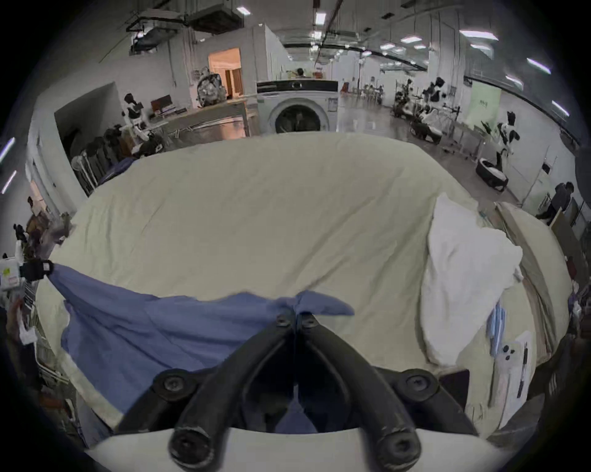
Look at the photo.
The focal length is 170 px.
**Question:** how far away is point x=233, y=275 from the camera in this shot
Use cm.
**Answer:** Around 27.4 cm

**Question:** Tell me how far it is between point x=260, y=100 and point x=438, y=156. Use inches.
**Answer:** Around 122.8 in

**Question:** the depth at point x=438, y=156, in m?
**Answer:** Around 2.230 m

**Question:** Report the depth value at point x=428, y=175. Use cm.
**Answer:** Around 48.1 cm

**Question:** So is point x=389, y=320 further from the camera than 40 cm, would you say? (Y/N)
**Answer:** N

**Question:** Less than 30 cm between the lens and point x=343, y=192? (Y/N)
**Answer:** N

